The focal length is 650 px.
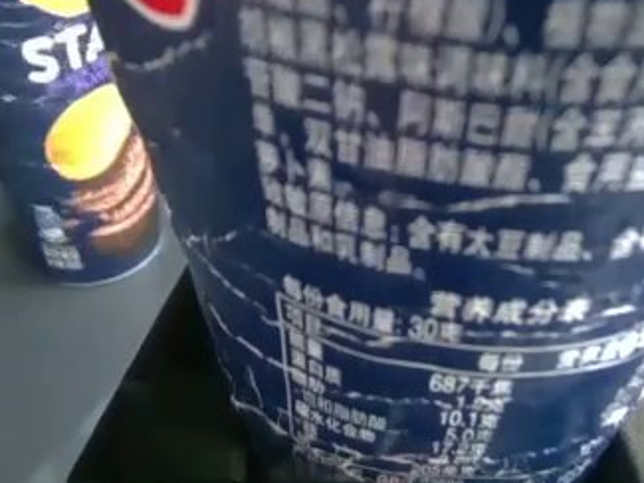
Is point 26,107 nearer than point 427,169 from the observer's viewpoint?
No

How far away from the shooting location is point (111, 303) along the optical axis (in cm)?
28.1

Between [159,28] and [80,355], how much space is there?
0.813ft

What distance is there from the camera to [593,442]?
0.064m

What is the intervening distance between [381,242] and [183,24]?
1.8 centimetres

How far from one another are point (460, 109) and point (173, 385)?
0.054m

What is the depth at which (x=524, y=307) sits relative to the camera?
4.5cm

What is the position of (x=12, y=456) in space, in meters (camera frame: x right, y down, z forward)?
(-0.108, 0.075, 0.233)

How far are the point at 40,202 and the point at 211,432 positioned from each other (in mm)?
198

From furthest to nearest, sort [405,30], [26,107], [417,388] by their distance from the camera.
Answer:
[26,107] > [417,388] > [405,30]

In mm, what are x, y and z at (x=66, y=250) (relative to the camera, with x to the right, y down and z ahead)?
(-100, 3, 258)

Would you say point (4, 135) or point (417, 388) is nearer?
point (417, 388)

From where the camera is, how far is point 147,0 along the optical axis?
3.8cm

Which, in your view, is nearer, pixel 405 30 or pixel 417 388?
pixel 405 30

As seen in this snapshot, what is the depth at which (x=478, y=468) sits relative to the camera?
0.204 feet

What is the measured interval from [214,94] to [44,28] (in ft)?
0.596

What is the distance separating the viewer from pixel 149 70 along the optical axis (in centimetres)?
4.3

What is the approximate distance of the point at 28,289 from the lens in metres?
0.278

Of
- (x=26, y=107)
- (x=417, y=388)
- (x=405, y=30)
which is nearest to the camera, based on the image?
(x=405, y=30)

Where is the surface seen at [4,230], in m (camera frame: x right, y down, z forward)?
(-0.143, -0.005, 0.296)

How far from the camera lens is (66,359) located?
0.858ft

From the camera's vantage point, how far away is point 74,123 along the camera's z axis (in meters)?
0.220

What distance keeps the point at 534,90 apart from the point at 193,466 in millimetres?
51
